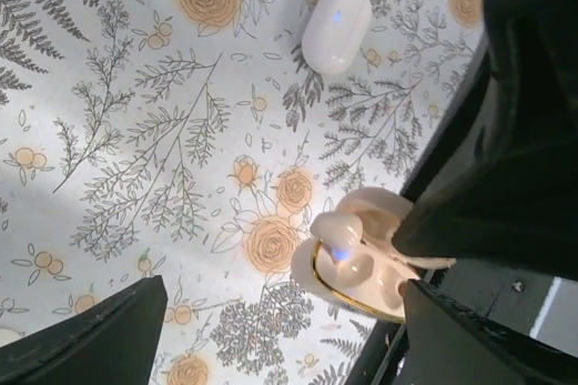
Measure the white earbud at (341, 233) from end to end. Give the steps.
Real span: about 1.6 cm
Edge pixels: (325, 213), (355, 249)
Apparent span = sqrt((355 - 325)^2 + (249 - 213)^2) = 47 px
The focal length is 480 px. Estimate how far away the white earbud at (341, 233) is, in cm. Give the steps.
Depth = focal length * real span / apparent span = 480 * 1.6 / 47 = 16.3 cm
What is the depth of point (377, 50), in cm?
36.2
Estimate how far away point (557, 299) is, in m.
0.456
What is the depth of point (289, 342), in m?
0.349
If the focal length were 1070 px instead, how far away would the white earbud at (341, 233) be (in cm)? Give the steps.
Depth = focal length * real span / apparent span = 1070 * 1.6 / 47 = 36.4 cm
